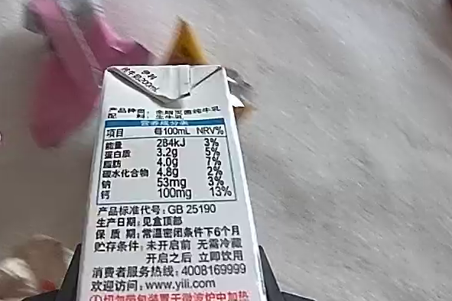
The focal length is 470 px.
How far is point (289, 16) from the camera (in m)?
0.30
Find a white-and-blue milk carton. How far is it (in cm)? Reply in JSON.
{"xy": [173, 210], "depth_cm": 10.2}
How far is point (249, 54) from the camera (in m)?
0.29
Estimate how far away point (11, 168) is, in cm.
27.3
